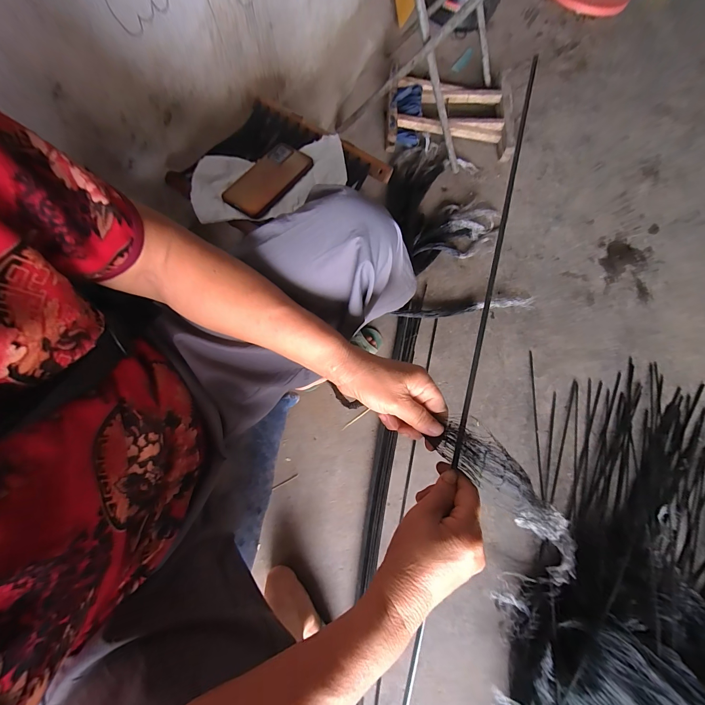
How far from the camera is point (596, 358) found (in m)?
0.771

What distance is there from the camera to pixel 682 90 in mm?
1054

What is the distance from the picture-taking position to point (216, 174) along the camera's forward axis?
537 millimetres

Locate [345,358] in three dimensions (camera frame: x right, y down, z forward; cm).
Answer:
(-0.7, 0.6, 29.9)

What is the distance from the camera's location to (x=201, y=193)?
1.692 feet

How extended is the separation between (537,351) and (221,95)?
893 mm

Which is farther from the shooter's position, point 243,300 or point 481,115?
point 481,115

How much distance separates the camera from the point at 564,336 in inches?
30.85

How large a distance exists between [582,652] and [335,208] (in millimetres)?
806

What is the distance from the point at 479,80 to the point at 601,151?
1.470 feet

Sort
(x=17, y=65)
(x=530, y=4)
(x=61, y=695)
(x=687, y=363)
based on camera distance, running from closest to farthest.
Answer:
(x=61, y=695)
(x=17, y=65)
(x=687, y=363)
(x=530, y=4)

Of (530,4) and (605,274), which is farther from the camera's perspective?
(530,4)

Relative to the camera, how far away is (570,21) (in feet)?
3.704

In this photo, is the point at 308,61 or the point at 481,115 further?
the point at 481,115

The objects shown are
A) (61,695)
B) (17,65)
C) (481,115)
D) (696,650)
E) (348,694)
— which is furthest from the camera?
(481,115)

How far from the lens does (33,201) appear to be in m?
0.184

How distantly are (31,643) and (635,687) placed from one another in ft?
2.674

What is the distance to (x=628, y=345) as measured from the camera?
78.3cm

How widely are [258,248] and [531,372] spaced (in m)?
0.697

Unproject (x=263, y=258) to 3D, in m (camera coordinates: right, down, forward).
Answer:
(-0.095, -0.100, 0.333)

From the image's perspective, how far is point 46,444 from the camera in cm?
19.5

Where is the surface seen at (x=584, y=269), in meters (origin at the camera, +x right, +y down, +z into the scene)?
(0.626, -0.225, 0.845)

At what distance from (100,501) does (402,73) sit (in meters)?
0.975
